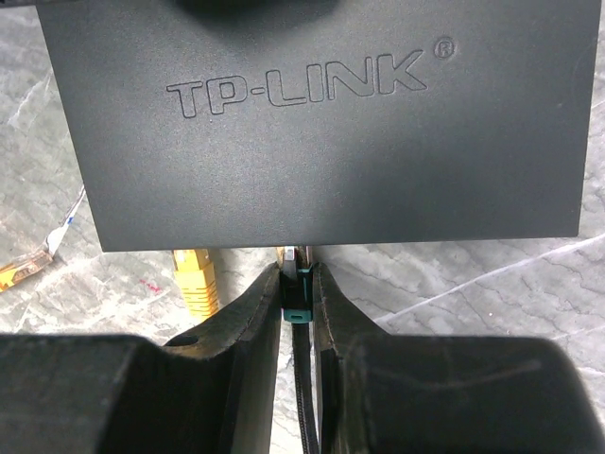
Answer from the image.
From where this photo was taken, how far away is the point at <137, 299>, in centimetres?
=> 17.5 centimetres
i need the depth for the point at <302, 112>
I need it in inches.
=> 4.2 inches
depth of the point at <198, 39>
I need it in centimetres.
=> 10.7 centimetres
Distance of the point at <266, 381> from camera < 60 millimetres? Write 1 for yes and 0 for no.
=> 0
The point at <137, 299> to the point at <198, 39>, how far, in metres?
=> 0.123 metres
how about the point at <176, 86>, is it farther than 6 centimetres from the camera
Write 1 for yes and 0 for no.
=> 1
